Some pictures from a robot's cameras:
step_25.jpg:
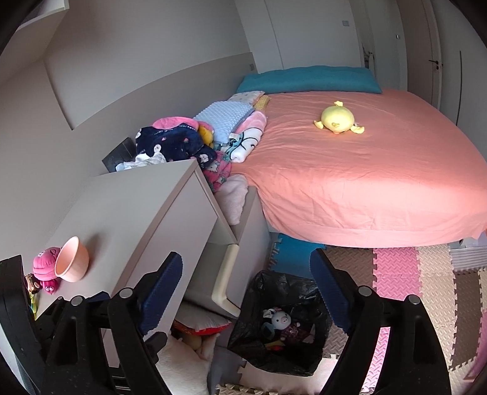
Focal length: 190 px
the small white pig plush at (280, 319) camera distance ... 667 mm.
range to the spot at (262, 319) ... 662 mm.
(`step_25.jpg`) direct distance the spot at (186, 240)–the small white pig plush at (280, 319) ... 582 mm.
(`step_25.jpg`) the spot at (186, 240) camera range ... 372 mm.
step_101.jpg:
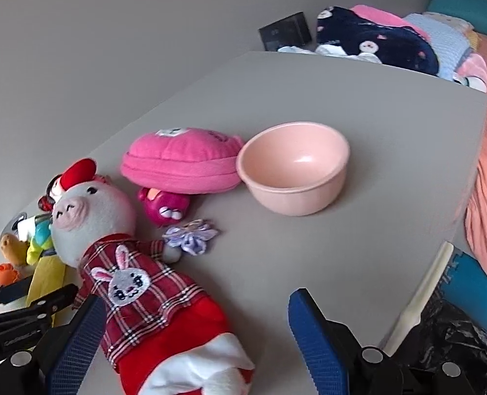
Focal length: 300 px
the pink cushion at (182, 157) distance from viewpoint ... 240 mm.
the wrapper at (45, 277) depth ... 243 mm.
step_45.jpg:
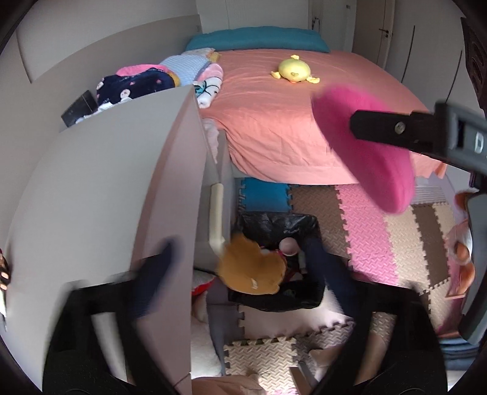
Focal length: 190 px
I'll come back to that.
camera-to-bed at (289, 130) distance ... 720 mm.
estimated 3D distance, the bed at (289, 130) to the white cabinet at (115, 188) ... 683 mm.
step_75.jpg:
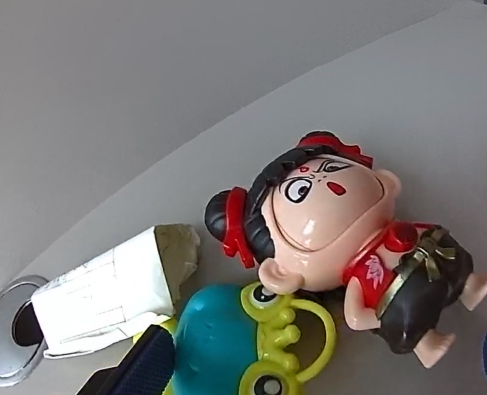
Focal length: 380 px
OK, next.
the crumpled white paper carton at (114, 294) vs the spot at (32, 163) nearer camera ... The crumpled white paper carton at (114, 294).
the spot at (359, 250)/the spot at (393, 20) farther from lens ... The spot at (393, 20).
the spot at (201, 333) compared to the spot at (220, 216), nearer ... The spot at (201, 333).
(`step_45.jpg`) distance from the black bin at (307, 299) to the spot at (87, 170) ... 667 mm.
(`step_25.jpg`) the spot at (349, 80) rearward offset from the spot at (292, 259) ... 344 mm.
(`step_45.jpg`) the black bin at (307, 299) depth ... 523 mm.
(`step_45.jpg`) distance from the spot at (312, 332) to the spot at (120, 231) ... 841 mm.
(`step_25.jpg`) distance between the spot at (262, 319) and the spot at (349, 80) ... 1900 mm.
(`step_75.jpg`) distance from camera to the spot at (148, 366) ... 95 mm.
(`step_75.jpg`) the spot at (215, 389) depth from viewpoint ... 103 mm.
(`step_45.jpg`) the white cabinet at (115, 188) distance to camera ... 178 mm.
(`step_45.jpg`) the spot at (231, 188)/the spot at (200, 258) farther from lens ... The spot at (231, 188).
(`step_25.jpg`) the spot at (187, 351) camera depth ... 546 mm.
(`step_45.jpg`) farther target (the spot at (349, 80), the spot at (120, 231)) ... The spot at (349, 80).
